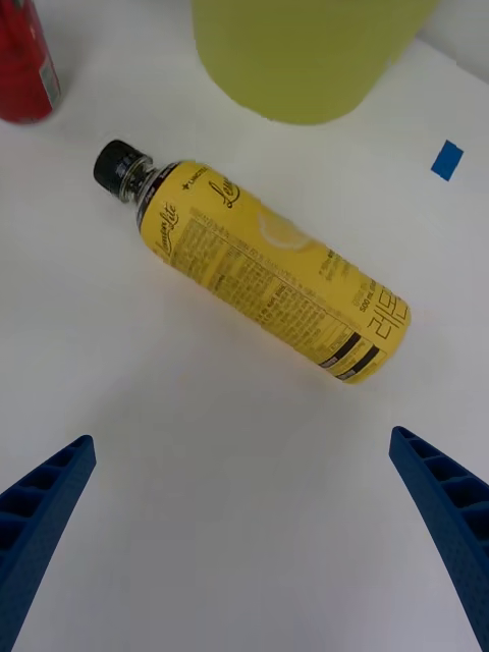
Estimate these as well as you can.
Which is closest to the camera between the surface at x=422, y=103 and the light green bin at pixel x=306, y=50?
the light green bin at pixel x=306, y=50
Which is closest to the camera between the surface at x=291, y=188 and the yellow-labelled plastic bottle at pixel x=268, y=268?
the yellow-labelled plastic bottle at pixel x=268, y=268
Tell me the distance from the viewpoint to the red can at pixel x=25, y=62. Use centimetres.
23.2 cm
